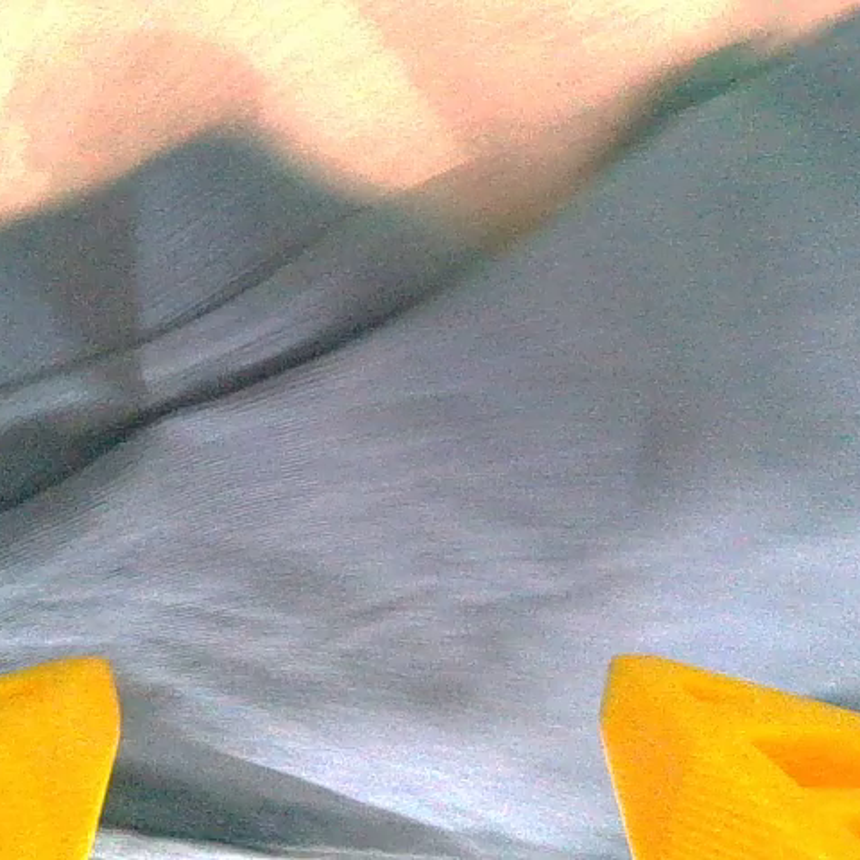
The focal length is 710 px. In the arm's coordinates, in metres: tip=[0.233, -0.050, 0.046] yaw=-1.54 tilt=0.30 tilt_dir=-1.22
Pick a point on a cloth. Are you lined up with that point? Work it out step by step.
Cloth: at (221, 429)
Spot straight below the gripper: (300, 562)
Offset right in the image ≈ -0.012 m
Offset up in the image ≈ 0.026 m
Image right, in the arm's axes = (cos(yaw), sin(yaw)) = (cos(-1.54), sin(-1.54)) = (0.031, -1.000)
Image up, in the arm's axes = (-sin(yaw), cos(yaw)) = (1.000, 0.031)
Move = offset right × image right + offset up × image up = -0.012 × (0.031, -1.000) + 0.026 × (1.000, 0.031) = (0.026, 0.013) m
New position = tip + move = (0.233, -0.050) + (0.026, 0.013) = (0.259, -0.037) m
Length of the move = √(0.026² + 0.013²) = 0.029 m
Lined up (within 0.02 m)? 0.029 ≥ 0.02, so no
